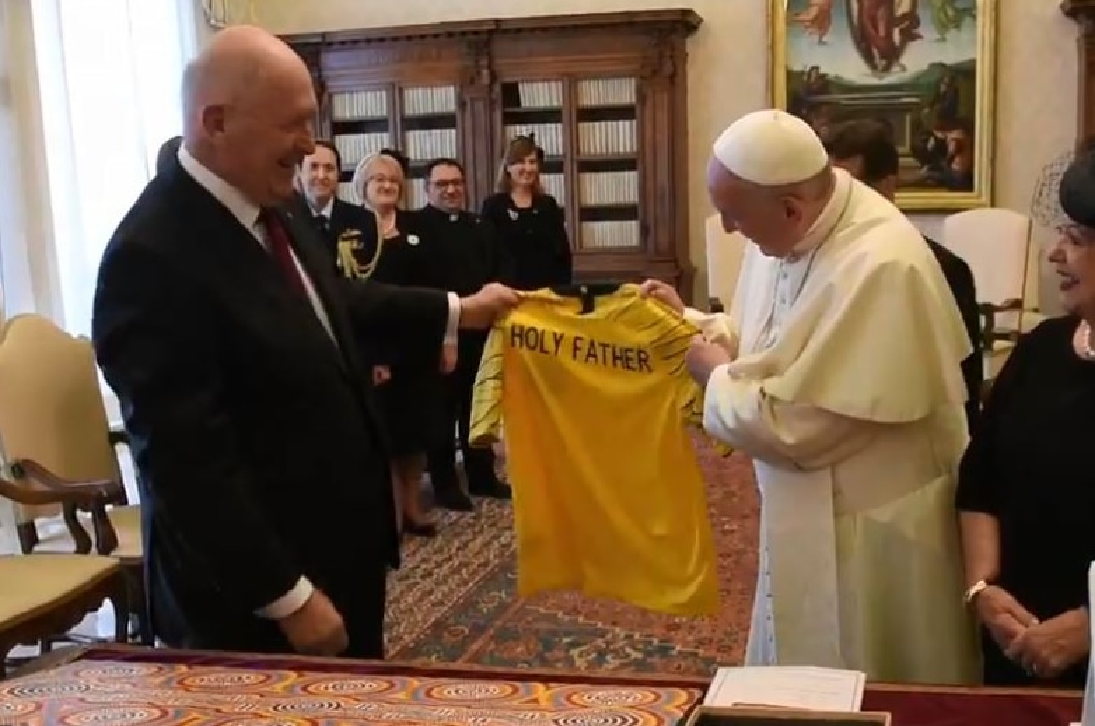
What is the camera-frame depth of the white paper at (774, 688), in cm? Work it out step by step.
Edge pixels: (709, 684), (863, 692)
Physical size parallel to the image plane ≈ 18.9 cm
Apparent size = √((863 − 709)² + (692 − 684)²) = 154 px
Focal length ≈ 1300 px
Distance from the camera = focal length × physical size / apparent size = 1300 × 18.9 / 154 = 159.5 cm
